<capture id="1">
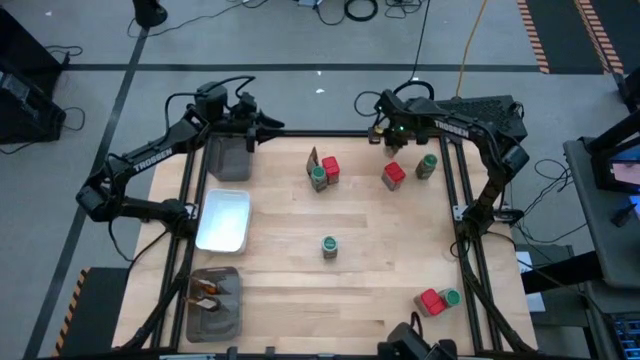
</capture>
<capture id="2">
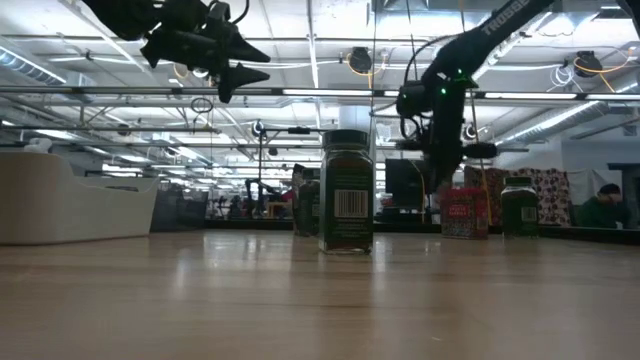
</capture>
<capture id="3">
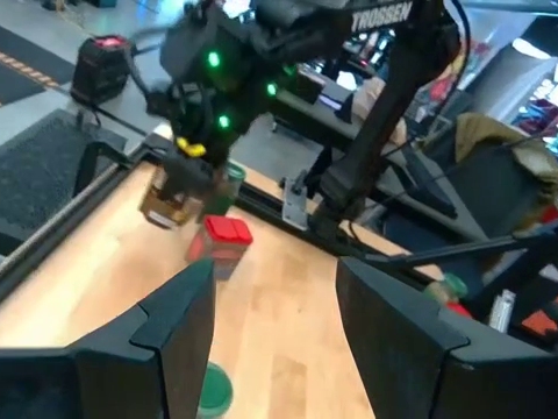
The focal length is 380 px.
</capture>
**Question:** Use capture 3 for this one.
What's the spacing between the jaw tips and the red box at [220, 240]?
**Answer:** about 0.375 m

